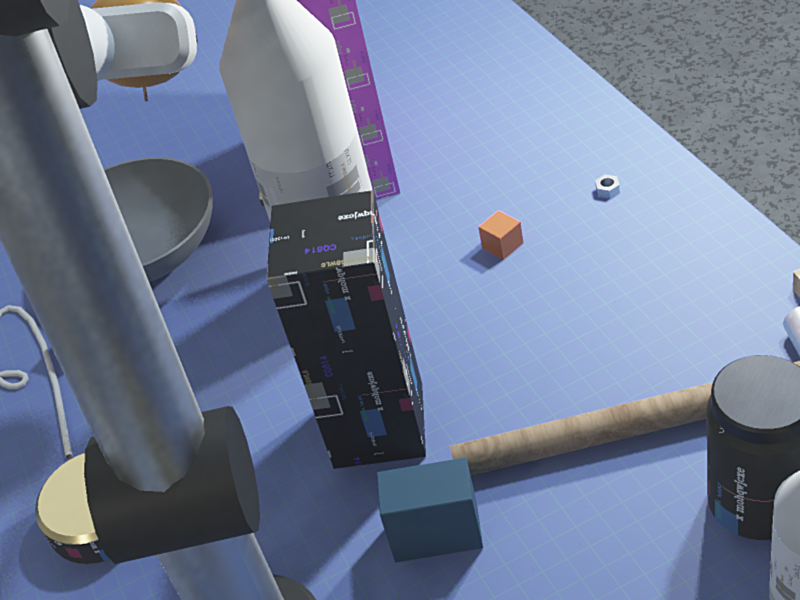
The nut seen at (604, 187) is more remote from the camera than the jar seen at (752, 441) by 332 mm.
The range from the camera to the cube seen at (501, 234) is 1052 mm.
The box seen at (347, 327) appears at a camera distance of 833 mm.
